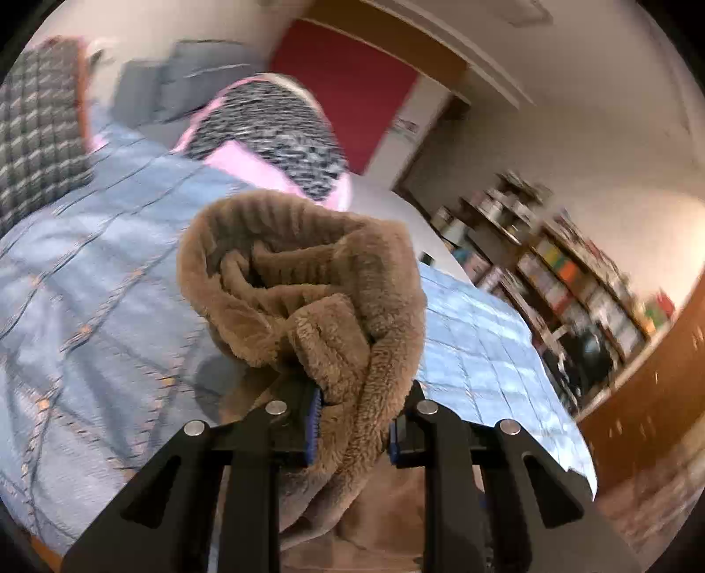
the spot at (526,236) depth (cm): 253.0
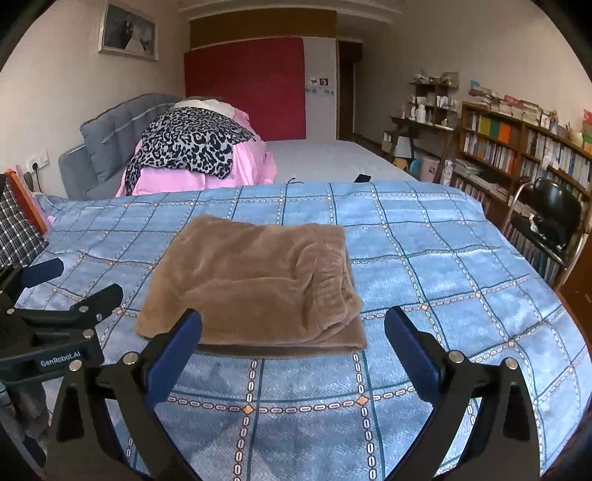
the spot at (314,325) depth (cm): 23.1
